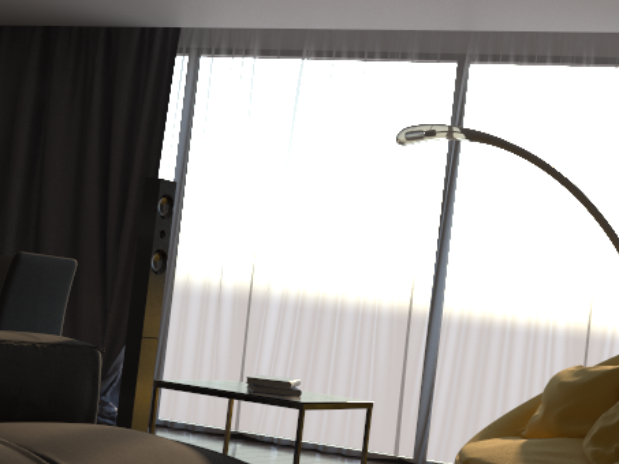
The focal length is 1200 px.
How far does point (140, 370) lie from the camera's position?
4399mm

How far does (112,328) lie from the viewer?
7899 millimetres

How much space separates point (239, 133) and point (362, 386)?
182 centimetres

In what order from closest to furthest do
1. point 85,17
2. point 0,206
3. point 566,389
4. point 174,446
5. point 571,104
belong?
point 174,446 → point 566,389 → point 571,104 → point 85,17 → point 0,206

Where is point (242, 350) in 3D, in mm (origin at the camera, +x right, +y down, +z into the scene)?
(-418, 749, 7647)

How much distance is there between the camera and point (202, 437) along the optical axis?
751 centimetres

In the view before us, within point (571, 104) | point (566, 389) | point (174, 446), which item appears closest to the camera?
point (174, 446)

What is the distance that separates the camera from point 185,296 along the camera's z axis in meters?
7.92

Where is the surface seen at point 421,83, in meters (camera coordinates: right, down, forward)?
(0.68, -0.90, 7.31)

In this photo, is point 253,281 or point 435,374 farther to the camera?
point 253,281

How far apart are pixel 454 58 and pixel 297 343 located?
199 centimetres

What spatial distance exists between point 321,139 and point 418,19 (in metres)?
1.28

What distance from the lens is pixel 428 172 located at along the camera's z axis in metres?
7.22

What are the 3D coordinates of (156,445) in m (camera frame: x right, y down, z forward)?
(-0.43, 0.60, 3.42)

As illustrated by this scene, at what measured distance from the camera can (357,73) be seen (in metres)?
7.53

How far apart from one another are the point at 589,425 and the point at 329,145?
3.30 metres

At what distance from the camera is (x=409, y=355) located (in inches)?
281

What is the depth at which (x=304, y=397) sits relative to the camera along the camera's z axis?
397 cm

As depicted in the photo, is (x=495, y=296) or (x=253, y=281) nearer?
(x=495, y=296)

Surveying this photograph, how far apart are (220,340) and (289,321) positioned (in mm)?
477

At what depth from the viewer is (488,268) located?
23.0 ft

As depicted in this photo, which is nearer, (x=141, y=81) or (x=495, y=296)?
(x=495, y=296)

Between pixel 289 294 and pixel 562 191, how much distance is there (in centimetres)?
184
